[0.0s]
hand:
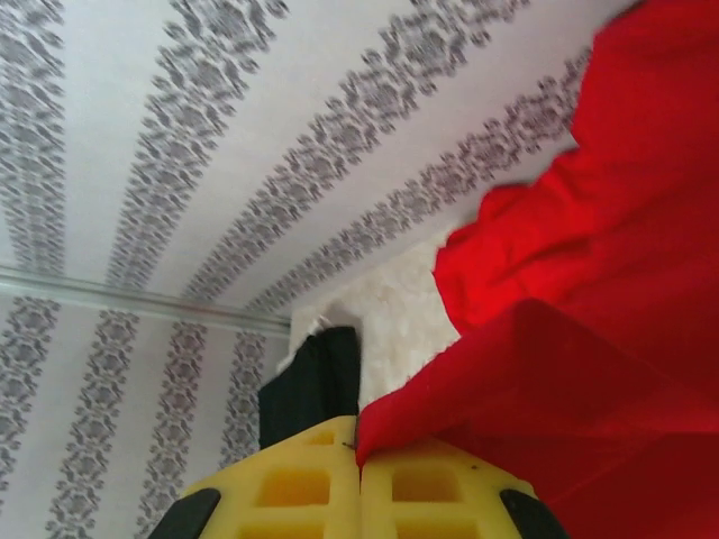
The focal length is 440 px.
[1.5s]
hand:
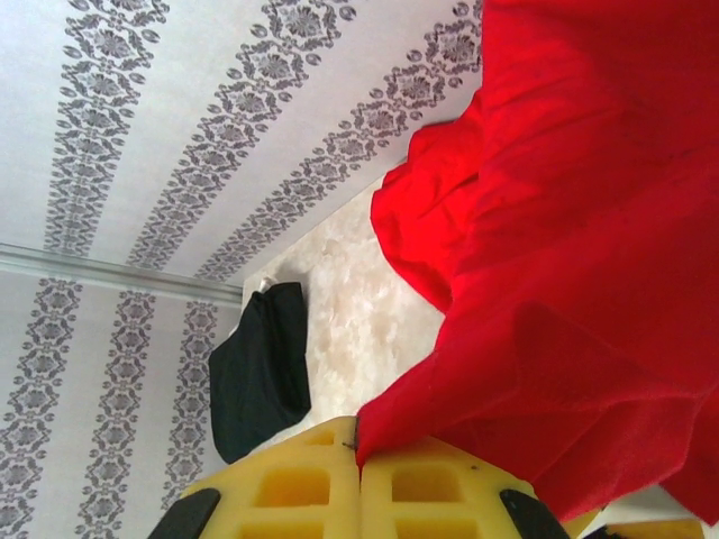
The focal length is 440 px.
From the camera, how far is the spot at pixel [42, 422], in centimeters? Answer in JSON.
{"estimate_cm": 75.1}
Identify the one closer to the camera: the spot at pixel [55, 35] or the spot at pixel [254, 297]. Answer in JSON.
{"estimate": "spot at pixel [55, 35]"}
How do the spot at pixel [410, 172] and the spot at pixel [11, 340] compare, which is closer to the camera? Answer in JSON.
{"estimate": "spot at pixel [410, 172]"}
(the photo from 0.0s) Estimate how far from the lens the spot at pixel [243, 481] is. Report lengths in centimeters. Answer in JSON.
{"estimate_cm": 6.7}
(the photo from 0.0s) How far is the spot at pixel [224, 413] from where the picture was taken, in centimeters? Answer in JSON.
{"estimate_cm": 90.9}
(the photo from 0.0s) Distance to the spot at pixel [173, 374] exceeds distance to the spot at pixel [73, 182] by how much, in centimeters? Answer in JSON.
{"estimate_cm": 36.2}
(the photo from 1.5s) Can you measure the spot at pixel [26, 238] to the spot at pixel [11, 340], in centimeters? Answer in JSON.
{"estimate_cm": 18.0}
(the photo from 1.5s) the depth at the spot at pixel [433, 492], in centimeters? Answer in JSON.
{"estimate_cm": 7.3}
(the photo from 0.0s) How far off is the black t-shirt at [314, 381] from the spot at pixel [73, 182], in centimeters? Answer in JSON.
{"estimate_cm": 42.2}
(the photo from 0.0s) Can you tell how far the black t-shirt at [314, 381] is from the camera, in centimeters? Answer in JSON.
{"estimate_cm": 69.3}
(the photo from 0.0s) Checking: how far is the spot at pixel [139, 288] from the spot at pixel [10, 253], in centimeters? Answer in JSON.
{"estimate_cm": 21.0}
